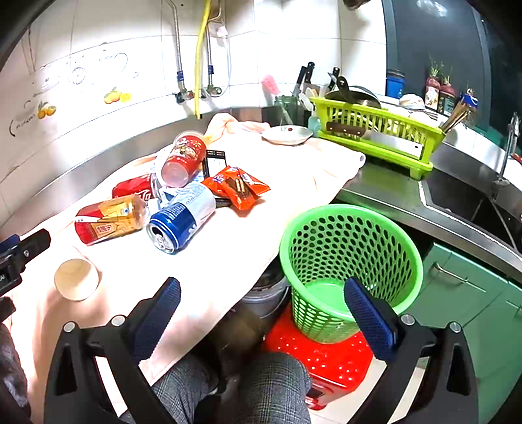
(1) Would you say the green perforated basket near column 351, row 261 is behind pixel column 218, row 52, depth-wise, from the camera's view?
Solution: no
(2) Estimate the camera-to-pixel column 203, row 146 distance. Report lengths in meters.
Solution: ~0.390m
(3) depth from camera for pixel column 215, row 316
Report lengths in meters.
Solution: ~0.240m
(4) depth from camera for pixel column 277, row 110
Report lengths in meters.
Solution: ~0.754m
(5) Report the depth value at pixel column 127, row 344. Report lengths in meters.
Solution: ~0.053m
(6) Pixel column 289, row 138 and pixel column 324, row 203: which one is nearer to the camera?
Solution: pixel column 324, row 203
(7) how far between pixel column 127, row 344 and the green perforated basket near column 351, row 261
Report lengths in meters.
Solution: ~0.511m
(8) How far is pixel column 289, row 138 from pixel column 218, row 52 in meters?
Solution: ~0.499m
